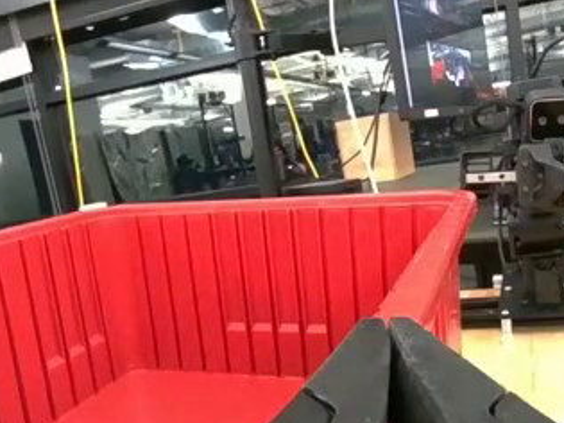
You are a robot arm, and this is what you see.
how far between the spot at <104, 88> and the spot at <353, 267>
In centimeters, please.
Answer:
Around 368 cm.
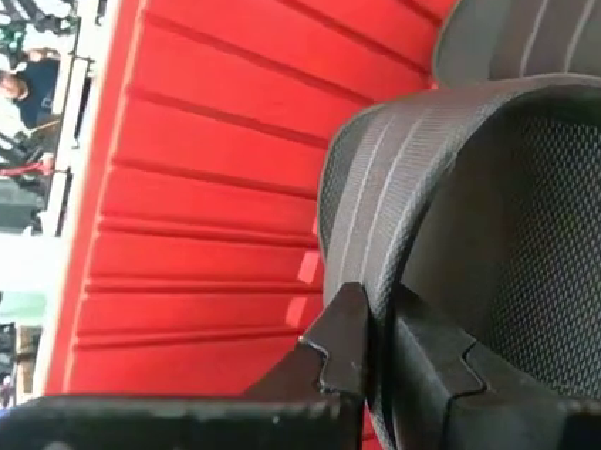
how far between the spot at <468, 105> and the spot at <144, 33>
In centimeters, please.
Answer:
Around 16 cm.
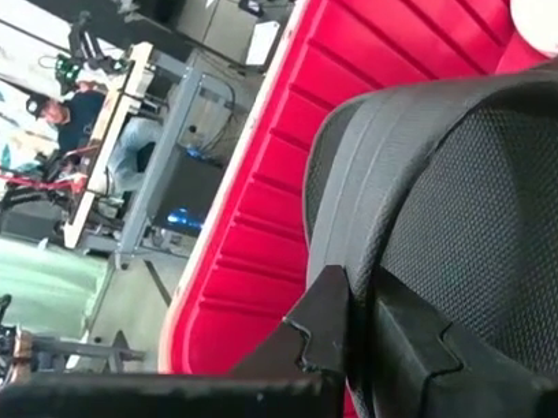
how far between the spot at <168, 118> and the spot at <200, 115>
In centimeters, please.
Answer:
Around 94 cm.
